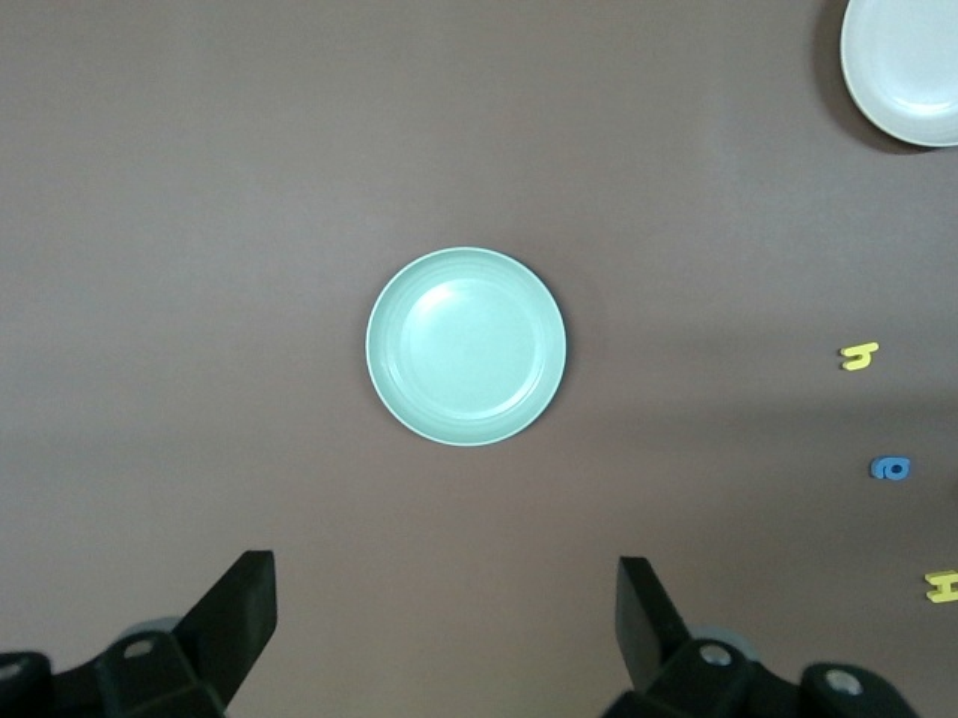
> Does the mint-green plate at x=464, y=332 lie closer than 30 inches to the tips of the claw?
yes
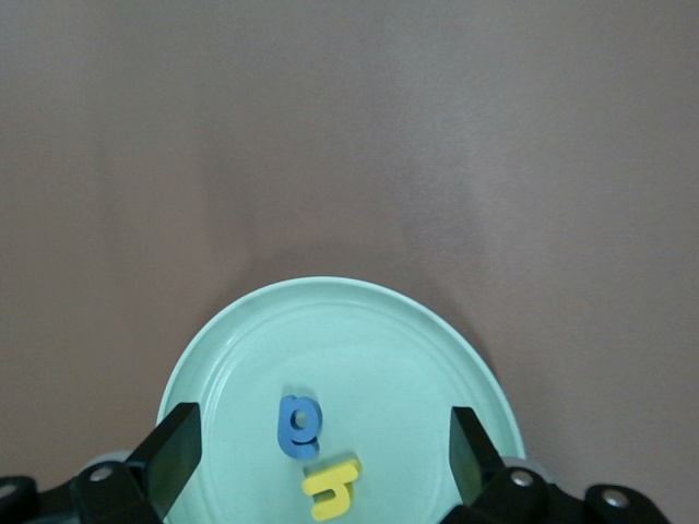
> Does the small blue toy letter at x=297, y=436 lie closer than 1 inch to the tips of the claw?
no
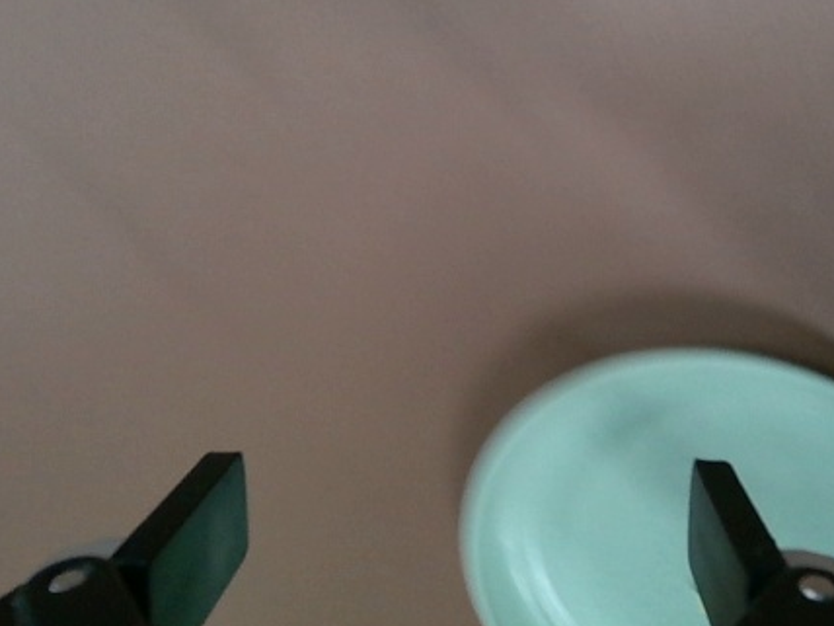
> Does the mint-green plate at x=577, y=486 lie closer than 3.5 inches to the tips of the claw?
no
